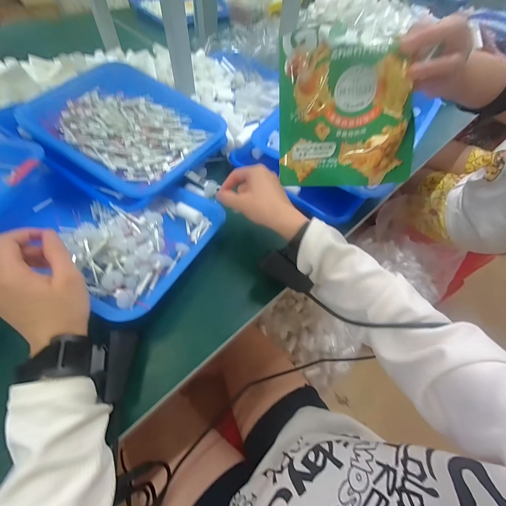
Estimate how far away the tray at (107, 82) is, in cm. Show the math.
Endpoints: (15, 112), (224, 143)
True span ≈ 36.0 cm
Span in the image = sqrt((224 - 15)^2 + (143 - 112)^2) = 211 px
Focal length ≈ 240 px
Depth = focal length * true span / span in the image = 240 * 36.0 / 211 = 40.9 cm
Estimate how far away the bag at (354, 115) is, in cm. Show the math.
Endpoints: (337, 27), (337, 186)
True span ≈ 18.3 cm
Span in the image = 186 - 27 = 159 px
Depth = focal length * true span / span in the image = 240 * 18.3 / 159 = 27.6 cm
